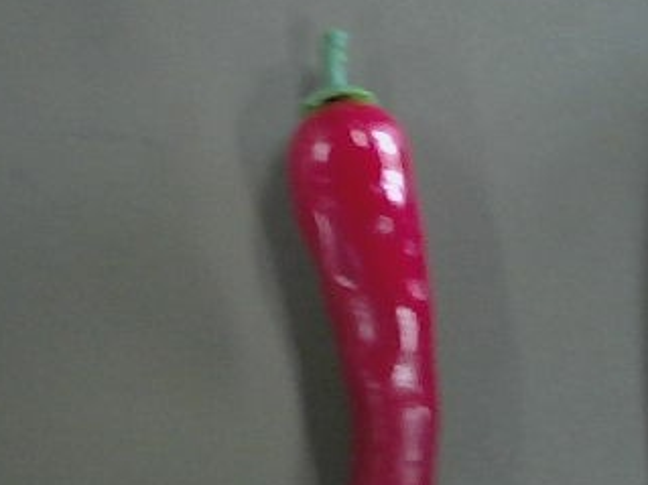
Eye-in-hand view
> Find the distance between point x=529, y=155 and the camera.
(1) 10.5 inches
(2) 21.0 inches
1
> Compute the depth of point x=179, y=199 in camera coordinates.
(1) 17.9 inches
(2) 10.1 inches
2
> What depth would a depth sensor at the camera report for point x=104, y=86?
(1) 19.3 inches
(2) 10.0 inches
2
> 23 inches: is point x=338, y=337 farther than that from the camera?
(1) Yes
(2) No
2
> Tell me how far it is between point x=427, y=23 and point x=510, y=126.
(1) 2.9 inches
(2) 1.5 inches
2
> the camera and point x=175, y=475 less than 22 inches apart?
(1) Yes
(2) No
1
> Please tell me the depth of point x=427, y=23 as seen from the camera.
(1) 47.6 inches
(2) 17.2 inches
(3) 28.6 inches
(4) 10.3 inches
4
